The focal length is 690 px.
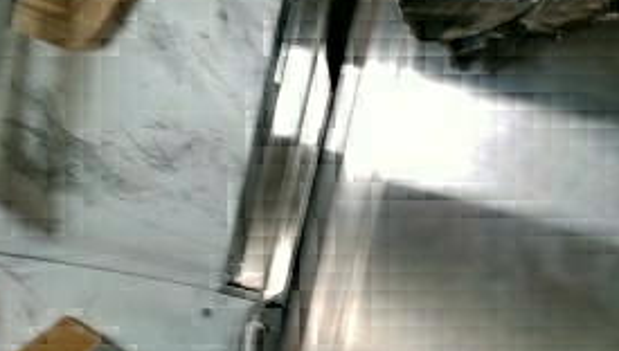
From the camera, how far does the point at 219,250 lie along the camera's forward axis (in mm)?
421

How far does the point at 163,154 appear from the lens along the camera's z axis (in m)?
0.419

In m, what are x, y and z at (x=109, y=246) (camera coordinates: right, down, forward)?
(-0.120, 0.043, 0.429)

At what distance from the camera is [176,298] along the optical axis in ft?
1.405

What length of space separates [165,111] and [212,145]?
0.111 feet

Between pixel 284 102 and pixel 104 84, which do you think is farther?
pixel 104 84

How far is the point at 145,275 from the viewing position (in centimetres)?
42.8

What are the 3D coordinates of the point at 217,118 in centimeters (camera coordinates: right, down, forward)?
(-5.4, -3.4, 41.2)

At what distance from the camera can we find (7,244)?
1.428 ft

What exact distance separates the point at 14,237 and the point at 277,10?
21.0cm

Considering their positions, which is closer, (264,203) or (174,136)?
(264,203)

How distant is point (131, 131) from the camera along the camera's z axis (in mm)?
419

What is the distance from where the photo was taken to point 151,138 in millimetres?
418

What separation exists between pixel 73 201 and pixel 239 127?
111 mm

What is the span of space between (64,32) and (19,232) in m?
0.127

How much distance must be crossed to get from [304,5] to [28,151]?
0.191 m

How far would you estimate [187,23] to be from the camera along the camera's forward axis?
40.8 cm

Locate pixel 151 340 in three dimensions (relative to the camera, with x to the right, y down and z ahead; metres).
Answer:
(-0.096, 0.101, 0.434)

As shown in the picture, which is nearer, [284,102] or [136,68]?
[284,102]

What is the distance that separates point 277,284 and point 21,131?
18.4 cm

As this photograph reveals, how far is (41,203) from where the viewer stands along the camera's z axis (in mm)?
430
